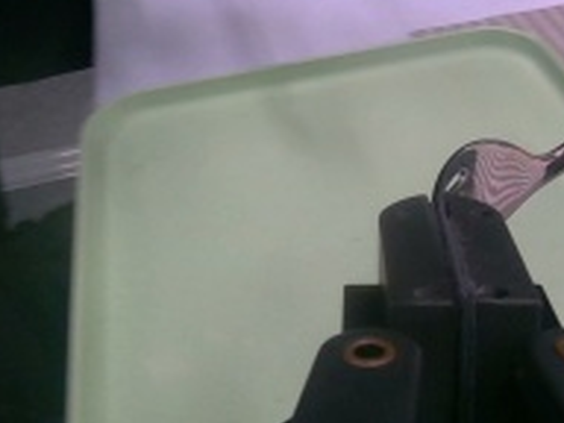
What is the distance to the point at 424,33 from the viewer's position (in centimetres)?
41.0

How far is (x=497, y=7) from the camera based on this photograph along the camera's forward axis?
423 millimetres

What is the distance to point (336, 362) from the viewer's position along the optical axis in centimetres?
7.2

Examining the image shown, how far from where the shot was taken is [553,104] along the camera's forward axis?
337mm

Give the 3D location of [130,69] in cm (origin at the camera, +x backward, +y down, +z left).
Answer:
(-41.6, -8.9, 9.2)

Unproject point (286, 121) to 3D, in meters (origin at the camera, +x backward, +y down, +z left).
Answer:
(-0.356, -0.049, -0.004)

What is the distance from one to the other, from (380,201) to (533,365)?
0.775ft

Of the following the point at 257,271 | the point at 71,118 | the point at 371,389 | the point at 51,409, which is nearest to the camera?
the point at 371,389

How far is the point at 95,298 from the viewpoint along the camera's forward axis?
284 mm

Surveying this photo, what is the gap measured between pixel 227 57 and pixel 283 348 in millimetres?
222

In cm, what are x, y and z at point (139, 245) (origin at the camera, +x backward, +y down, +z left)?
(-30.5, 1.6, 6.4)

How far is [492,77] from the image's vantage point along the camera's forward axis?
14.26 inches

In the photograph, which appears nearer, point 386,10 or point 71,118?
point 386,10

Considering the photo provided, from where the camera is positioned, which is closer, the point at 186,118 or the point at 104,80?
the point at 186,118

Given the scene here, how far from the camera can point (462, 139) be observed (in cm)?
32.8

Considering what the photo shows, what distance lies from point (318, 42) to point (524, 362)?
1.204 ft

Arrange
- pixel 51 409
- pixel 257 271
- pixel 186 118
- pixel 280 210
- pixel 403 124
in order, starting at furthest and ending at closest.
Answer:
pixel 186 118 > pixel 403 124 > pixel 280 210 > pixel 257 271 > pixel 51 409

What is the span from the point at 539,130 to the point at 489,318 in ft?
0.903

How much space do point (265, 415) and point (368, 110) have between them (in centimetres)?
18.6

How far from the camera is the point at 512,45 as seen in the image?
0.375 metres

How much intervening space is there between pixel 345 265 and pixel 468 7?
0.243 metres

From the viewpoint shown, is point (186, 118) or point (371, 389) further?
point (186, 118)

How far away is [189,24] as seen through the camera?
447 mm
